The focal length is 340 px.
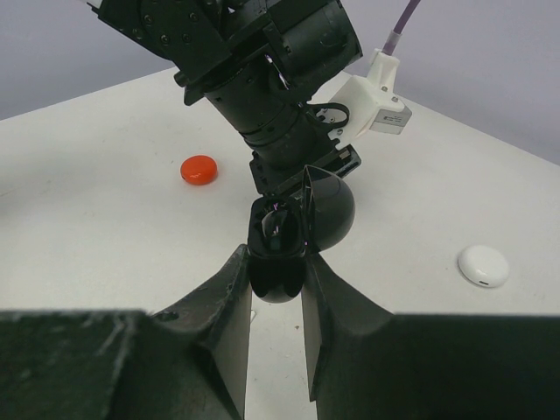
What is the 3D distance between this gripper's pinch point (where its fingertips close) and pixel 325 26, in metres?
0.163

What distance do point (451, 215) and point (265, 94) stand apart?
29.9 centimetres

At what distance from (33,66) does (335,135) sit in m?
0.631

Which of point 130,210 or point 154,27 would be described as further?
point 130,210

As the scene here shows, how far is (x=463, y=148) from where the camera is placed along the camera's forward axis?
52.8 cm

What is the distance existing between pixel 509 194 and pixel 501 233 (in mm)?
80

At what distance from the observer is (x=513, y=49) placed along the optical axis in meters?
0.494

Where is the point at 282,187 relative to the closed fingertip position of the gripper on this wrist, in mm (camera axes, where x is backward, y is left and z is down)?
(-166, -2, -40)

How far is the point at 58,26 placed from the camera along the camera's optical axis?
618mm

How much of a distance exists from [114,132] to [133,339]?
1.930 ft

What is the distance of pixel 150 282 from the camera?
1.157 ft

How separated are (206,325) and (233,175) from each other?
41.9 centimetres

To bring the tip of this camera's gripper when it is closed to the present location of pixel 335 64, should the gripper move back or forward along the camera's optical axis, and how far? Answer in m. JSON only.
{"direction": "forward", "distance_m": 0.091}

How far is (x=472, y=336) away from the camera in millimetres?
33

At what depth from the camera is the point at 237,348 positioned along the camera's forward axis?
9.0 centimetres

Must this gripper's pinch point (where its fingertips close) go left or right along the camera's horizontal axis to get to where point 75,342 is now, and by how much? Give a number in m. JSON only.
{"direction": "left", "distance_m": 0.018}

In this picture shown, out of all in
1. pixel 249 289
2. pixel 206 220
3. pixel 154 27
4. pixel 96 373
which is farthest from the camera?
pixel 206 220

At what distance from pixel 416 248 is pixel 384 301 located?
0.278ft

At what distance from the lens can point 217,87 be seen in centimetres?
24.2

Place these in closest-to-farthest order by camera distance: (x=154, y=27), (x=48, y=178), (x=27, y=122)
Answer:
(x=154, y=27)
(x=48, y=178)
(x=27, y=122)

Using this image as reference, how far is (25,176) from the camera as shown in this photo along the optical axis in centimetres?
46.7

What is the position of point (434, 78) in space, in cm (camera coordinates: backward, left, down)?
(-59.9, -27.1, -23.8)

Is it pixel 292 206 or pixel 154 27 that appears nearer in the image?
pixel 292 206

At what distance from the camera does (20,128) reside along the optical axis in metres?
0.550

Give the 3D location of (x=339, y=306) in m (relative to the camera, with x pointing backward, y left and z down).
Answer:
(-0.082, -0.014, 0.023)

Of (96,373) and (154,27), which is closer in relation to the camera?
(96,373)

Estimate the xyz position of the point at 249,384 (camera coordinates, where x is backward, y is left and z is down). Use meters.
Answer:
(-0.286, 0.027, 0.145)
